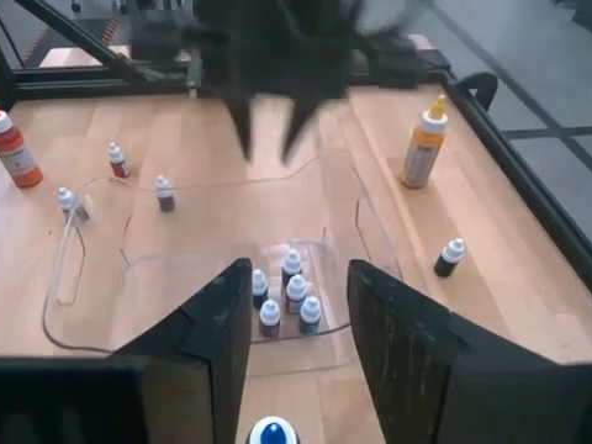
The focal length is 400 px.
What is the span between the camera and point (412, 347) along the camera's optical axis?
7.0cm

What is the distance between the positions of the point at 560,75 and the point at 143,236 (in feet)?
10.308

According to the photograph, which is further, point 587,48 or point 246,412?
point 587,48

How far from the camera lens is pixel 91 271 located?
40.6 centimetres

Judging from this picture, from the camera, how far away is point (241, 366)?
0.087 m

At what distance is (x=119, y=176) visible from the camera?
506 mm

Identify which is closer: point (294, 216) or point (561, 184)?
point (294, 216)

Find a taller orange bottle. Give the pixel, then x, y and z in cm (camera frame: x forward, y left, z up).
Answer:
[427,142], at (47.5, -15.0, 9.2)

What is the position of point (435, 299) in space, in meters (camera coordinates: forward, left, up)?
(0.413, -0.139, -0.077)

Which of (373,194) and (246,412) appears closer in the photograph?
(246,412)

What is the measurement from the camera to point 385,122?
627mm

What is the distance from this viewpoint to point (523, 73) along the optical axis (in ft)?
9.009

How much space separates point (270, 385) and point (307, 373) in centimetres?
3.4

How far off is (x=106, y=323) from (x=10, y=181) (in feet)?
0.897

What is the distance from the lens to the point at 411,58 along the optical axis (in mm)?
254

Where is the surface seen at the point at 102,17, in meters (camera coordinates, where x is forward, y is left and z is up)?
(2.683, 1.355, 1.434)

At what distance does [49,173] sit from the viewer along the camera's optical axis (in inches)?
19.90

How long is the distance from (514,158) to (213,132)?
41.3 cm
